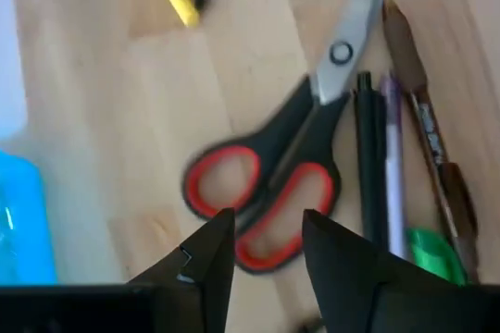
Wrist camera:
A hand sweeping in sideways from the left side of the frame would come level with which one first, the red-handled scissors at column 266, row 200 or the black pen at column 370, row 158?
the red-handled scissors
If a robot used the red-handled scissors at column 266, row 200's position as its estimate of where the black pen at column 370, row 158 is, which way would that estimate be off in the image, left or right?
left
